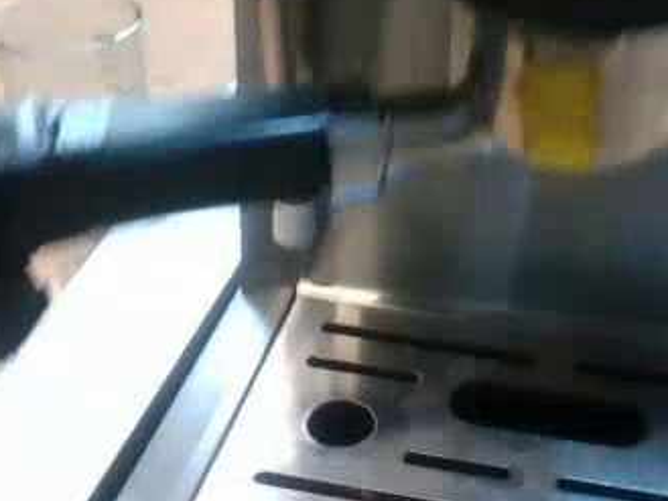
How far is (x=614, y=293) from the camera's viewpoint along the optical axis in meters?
0.364

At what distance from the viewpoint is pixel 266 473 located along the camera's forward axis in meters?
0.332

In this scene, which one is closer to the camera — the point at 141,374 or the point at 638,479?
the point at 638,479

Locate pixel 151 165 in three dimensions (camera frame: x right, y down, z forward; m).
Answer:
(-0.036, -0.017, 0.247)

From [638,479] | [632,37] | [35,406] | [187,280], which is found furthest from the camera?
[187,280]

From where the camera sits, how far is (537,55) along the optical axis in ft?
0.810

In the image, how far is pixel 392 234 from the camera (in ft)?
1.229

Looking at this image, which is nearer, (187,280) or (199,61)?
(187,280)

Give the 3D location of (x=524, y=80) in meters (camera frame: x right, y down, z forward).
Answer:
(0.039, -0.035, 0.252)

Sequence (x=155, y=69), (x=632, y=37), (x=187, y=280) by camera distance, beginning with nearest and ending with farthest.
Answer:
(x=632, y=37)
(x=187, y=280)
(x=155, y=69)

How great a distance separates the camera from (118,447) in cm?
35.1

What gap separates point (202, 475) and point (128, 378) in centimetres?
5.3

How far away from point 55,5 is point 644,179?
23.1 centimetres

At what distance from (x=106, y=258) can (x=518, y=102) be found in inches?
8.15

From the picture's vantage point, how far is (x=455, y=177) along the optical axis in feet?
1.172

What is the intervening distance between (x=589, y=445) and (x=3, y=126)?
17.6 cm

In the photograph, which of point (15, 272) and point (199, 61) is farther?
point (199, 61)

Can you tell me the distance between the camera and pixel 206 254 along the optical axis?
16.70 inches

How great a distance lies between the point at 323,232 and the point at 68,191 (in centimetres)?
14.6

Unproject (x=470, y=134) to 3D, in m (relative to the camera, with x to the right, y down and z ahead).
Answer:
(0.030, -0.025, 0.269)

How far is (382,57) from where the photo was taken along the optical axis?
341 mm

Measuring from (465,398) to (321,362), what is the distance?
45mm

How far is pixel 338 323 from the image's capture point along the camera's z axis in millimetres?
380
